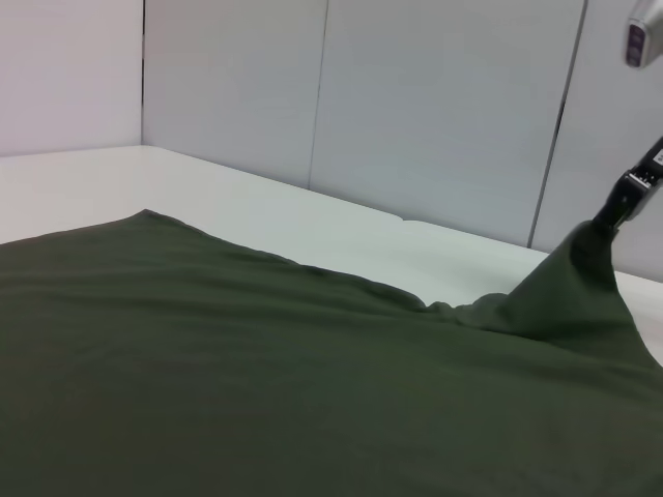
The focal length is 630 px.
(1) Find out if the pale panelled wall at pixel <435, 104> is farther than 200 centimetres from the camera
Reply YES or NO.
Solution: NO
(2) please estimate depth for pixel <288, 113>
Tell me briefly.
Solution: 107.1 centimetres.
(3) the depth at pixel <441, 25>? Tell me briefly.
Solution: It's 89.9 centimetres away.
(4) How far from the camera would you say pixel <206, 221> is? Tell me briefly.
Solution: Approximately 84.2 centimetres.
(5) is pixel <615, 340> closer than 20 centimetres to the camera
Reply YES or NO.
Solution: NO
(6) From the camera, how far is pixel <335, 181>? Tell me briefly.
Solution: I'd estimate 105.8 centimetres.
